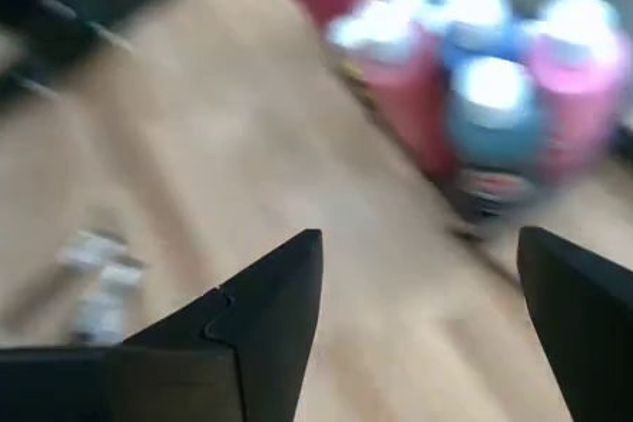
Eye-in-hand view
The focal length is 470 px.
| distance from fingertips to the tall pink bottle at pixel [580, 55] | 0.161 m. |
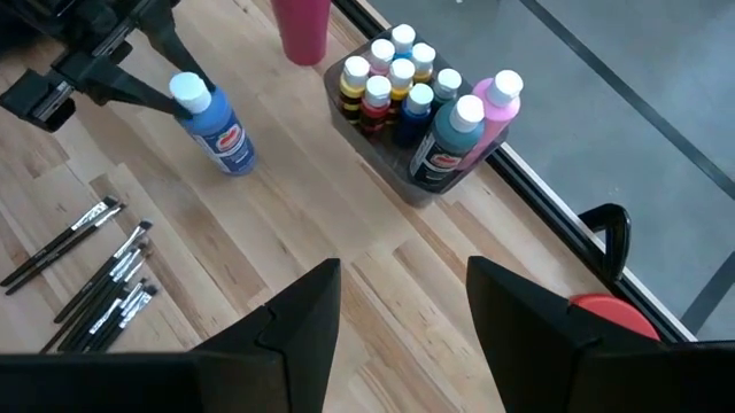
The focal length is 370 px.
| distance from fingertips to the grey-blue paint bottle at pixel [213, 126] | 0.298 m. |
